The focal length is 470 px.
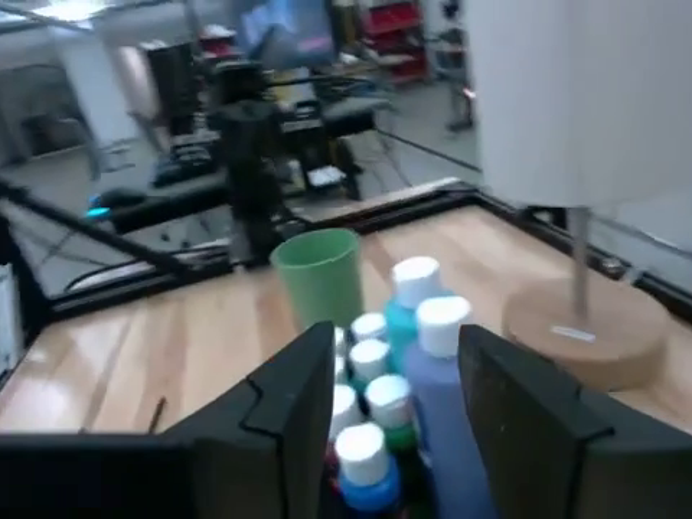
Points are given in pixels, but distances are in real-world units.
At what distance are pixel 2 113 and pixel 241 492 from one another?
5.03 meters

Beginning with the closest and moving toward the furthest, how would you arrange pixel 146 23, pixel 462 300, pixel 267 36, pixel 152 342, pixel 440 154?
pixel 462 300
pixel 152 342
pixel 267 36
pixel 440 154
pixel 146 23

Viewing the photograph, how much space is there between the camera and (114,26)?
396.7cm

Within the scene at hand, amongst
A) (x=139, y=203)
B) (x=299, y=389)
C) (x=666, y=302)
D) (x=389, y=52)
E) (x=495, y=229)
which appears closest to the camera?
(x=299, y=389)

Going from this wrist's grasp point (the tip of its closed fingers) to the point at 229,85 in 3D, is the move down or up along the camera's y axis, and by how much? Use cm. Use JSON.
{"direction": "up", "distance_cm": 22.6}

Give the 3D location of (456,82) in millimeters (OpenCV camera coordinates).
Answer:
(1171, -1872, 4914)

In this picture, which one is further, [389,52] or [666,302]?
[389,52]

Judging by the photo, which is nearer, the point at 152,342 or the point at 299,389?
the point at 299,389

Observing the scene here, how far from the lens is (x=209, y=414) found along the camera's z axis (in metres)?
0.06

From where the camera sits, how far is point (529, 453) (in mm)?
71

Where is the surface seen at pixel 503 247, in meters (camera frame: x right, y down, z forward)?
(0.227, -0.018, 0.665)

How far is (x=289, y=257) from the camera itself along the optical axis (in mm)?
495

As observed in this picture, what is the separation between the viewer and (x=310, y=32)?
104.2 cm

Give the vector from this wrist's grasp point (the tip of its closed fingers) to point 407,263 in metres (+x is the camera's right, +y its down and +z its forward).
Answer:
(0.027, -0.017, 0.193)

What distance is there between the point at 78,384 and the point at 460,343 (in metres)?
0.58

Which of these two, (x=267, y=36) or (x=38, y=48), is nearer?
(x=267, y=36)

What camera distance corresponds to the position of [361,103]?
4.242ft

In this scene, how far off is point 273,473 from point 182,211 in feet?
3.56

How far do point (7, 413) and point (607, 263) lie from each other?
70.8 cm

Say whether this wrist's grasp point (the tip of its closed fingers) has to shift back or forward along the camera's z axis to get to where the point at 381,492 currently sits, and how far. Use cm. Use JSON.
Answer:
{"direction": "forward", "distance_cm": 14.2}

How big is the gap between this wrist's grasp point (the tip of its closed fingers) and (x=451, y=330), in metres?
0.14

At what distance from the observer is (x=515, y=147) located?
0.33 m

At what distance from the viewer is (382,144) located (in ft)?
13.00

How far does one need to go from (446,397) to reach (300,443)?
7.21 inches

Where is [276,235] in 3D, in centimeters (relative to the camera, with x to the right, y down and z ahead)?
(-11.2, -3.8, 75.3)

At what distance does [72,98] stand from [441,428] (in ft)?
15.66

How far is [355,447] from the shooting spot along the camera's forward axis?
0.25 metres
